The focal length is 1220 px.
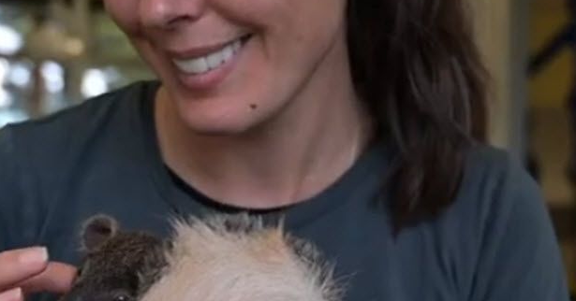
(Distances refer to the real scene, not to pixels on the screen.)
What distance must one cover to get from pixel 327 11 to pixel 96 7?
9.25 meters

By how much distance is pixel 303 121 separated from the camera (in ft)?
3.20

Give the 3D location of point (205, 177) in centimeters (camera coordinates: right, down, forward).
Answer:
(-6, 2, 95)

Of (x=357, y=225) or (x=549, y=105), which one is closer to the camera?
(x=357, y=225)

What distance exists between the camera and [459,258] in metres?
0.96

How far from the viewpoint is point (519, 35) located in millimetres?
5870

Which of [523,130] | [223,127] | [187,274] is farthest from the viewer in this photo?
[523,130]

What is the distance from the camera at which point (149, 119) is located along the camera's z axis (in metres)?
0.99

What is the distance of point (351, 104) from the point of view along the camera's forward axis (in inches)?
41.0

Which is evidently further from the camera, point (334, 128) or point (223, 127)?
point (334, 128)

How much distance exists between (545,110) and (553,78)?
0.27 m

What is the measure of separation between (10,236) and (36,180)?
0.15 feet

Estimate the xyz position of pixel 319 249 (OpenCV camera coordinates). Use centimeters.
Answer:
(2, 7, 88)

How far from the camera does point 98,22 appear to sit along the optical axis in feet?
32.9

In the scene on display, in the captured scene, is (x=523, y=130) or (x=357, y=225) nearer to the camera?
(x=357, y=225)

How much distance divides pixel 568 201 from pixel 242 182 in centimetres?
771

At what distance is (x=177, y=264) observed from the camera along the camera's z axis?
637mm

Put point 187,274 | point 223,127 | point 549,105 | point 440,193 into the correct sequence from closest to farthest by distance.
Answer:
point 187,274
point 223,127
point 440,193
point 549,105

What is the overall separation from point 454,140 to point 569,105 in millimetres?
5789

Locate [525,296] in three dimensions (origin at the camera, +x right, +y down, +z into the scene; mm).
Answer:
(193, 119, 978)

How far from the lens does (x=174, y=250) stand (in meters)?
0.66

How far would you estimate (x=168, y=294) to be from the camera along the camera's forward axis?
0.61m

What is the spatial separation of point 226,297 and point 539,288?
18.2 inches
